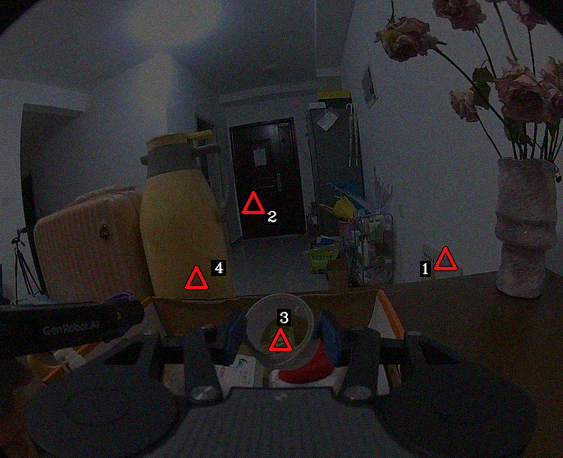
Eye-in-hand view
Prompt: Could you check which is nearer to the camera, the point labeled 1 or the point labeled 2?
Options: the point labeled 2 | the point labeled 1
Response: the point labeled 1

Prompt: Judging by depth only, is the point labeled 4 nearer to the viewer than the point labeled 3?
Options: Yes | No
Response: No

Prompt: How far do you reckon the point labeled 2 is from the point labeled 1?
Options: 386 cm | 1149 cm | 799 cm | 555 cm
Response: 386 cm

